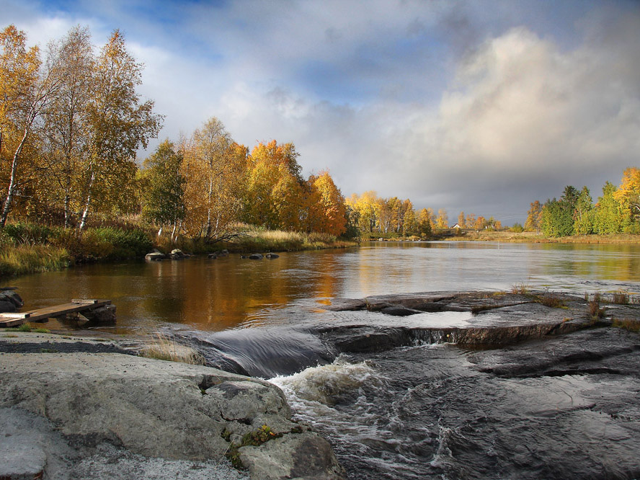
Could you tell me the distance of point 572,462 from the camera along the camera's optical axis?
4047mm

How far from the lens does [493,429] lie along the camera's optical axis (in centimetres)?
469

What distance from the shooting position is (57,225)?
25449 millimetres

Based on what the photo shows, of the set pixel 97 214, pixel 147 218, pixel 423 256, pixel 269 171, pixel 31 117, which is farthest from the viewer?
pixel 269 171

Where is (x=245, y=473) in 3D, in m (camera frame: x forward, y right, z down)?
(3.01, -0.57, 1.79)

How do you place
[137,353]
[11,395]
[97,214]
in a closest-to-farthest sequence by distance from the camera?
[11,395]
[137,353]
[97,214]

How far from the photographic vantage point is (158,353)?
563cm

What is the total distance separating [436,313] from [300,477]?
8143 millimetres

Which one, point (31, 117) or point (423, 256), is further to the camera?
point (423, 256)

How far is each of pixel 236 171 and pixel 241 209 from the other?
3696 millimetres

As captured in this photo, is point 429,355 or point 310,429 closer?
point 310,429

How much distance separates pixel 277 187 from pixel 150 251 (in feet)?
83.5

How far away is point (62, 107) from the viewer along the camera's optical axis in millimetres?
22574

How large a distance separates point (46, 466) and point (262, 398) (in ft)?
6.18

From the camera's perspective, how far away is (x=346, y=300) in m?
12.3

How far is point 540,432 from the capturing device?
4.62 meters

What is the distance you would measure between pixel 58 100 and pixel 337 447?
999 inches

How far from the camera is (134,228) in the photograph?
31900mm

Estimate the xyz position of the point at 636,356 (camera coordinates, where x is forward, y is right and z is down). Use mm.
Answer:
(7255, 5650, 2084)

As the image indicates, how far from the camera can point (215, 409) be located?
370 centimetres

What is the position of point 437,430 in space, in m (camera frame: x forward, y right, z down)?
(4.67, 1.37, 2.23)

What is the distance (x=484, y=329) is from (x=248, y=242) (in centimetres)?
3211

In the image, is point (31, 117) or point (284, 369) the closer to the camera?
point (284, 369)
